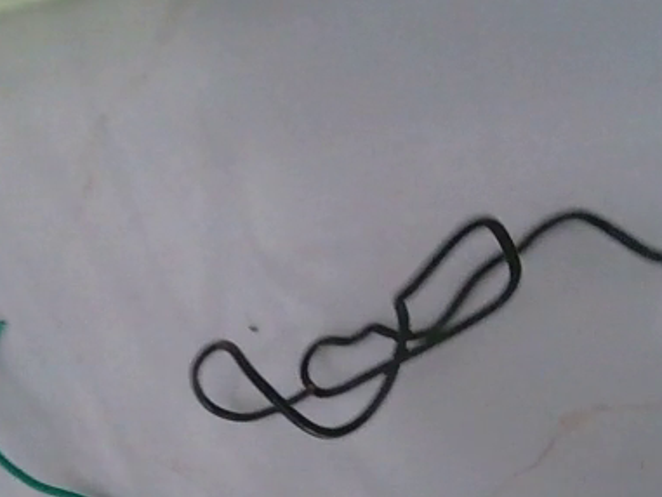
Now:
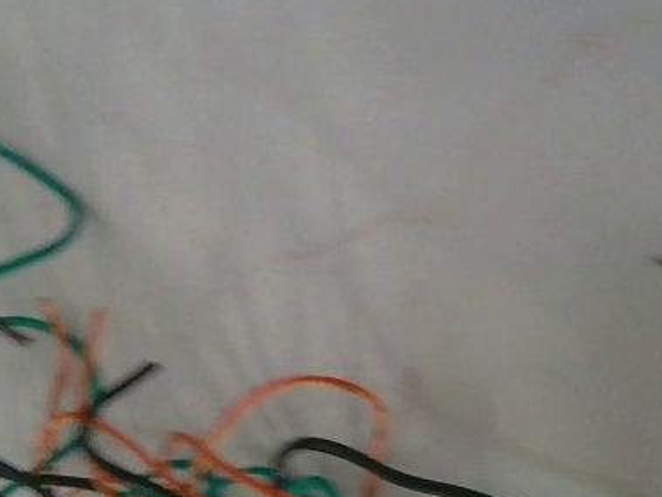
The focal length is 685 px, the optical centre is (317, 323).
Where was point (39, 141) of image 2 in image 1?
[119, 488]
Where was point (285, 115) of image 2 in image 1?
[335, 472]
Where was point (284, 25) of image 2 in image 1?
[321, 403]
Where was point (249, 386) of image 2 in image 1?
out of view
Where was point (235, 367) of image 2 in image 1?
out of view
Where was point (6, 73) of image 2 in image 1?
[79, 433]
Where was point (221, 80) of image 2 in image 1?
[276, 444]
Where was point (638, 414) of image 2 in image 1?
out of view
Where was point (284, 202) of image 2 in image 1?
out of view
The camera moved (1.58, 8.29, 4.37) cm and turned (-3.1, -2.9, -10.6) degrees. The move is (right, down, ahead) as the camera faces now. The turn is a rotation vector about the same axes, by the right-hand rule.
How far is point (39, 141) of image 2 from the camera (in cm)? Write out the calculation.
Same point in image 1: (119, 488)
Lens distortion: small
Without the rotation = (119, 488) rotated by (3.1, 2.9, 10.6) degrees = (135, 412)
Parallax in y = 412 - 141 = 271 px
Pixels from centre = 412 - 323 = 89 px
Depth = (focal length * move down - pixels from centre * move ahead) / parallax = (685 * 8.29 - 89 * 4.37) / 271 = (5678.65 - 388.93) / 271 = 5289.72 / 271 = 19.5 cm
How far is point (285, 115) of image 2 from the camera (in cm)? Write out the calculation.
Same point in image 1: (335, 472)
Lens distortion: small
Without the rotation = (335, 472) rotated by (3.1, 2.9, 10.6) degrees = (345, 438)
Parallax in y = 438 - 115 = 323 px
Pixels from centre = 438 - 323 = 115 px
Depth = (focal length * move down - pixels from centre * move ahead) / parallax = (685 * 8.29 - 115 * 4.37) / 323 = (5678.65 - 502.55) / 323 = 5176.1 / 323 = 16.0 cm
